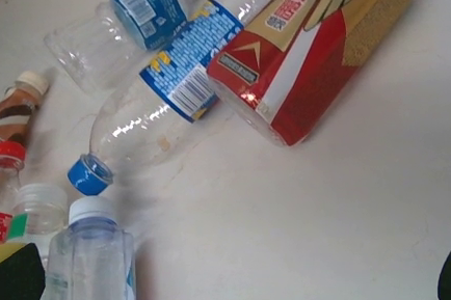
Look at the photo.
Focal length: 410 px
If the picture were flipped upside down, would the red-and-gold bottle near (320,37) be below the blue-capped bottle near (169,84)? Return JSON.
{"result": "yes"}
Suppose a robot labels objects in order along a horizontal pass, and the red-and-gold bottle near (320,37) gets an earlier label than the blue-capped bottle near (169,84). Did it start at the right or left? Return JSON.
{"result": "right"}
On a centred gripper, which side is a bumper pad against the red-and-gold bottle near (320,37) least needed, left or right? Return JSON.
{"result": "left"}
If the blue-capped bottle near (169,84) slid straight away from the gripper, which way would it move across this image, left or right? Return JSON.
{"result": "left"}
